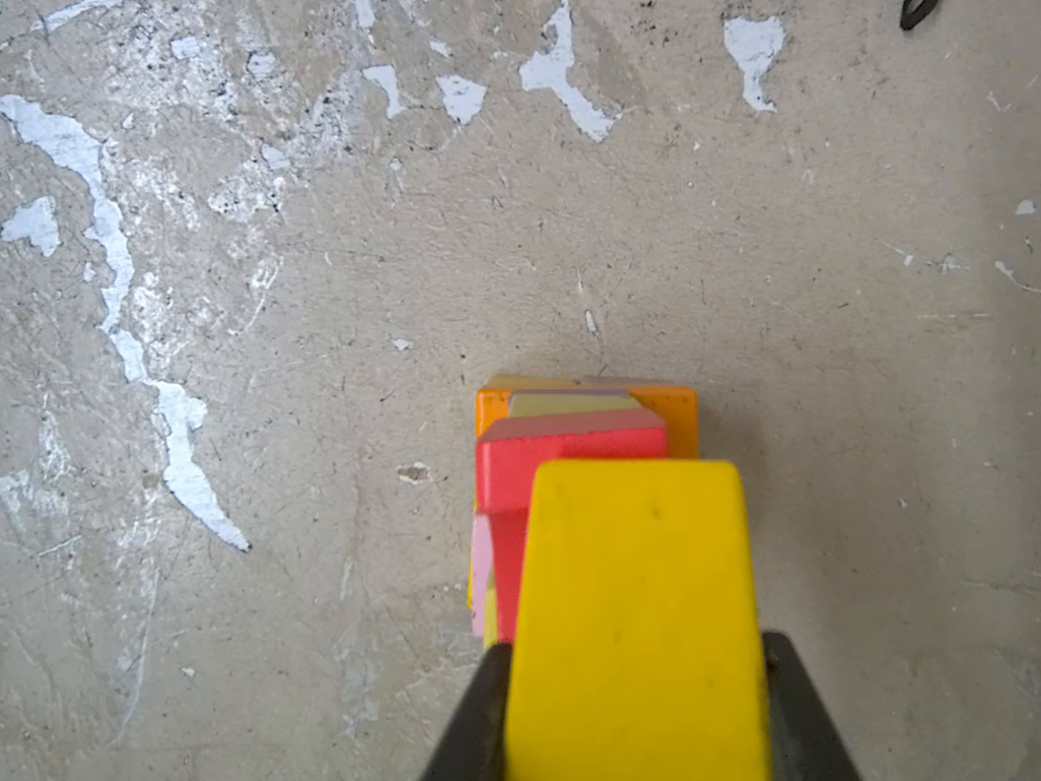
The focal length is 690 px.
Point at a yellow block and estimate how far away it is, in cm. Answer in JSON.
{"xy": [636, 713], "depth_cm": 7.7}
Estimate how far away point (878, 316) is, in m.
0.236
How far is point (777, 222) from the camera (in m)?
0.231
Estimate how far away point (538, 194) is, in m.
0.221
